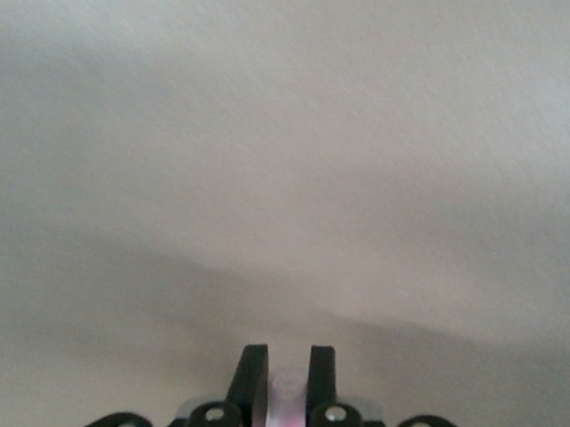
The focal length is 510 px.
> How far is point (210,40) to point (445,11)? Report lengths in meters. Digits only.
0.091
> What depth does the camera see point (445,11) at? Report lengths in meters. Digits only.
0.187
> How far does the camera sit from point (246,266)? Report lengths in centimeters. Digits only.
21.8
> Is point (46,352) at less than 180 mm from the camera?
Nope
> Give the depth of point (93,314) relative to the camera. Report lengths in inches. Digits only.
9.1
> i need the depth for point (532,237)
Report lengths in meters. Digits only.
0.200
